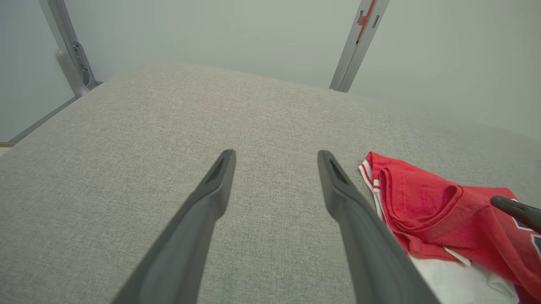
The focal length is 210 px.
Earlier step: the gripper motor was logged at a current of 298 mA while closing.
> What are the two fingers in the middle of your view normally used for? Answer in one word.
Gripping
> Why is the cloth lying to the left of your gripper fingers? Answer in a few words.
It's on the right, not the left.
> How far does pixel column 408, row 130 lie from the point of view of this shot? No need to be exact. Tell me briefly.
Close to 37 centimeters.
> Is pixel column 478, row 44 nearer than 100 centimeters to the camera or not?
yes
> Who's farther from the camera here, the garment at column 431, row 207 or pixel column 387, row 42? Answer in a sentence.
Pixel column 387, row 42 sits farther back.
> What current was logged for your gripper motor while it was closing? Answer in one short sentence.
The logged current was 298 mA.
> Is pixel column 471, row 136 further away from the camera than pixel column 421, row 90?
no
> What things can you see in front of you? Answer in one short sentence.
I see two gripper fingers, a crumpled red cloth with white parts, a dark tool tip at the right edge, a grey surface, and pale panels with metal posts behind it.
